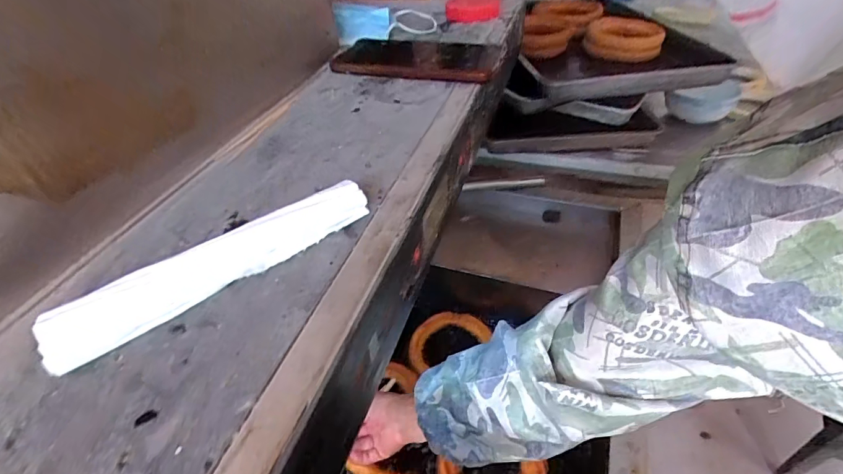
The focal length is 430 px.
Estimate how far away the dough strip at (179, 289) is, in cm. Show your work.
Endpoints: (37, 353), (363, 190)
Real span ~ 18.5 cm
Span in the image = sqrt((363 - 37)**2 + (353 - 190)**2) = 364 px
Distance from the camera = focal length * real span / span in the image = 430 * 18.5 / 364 = 21.9 cm
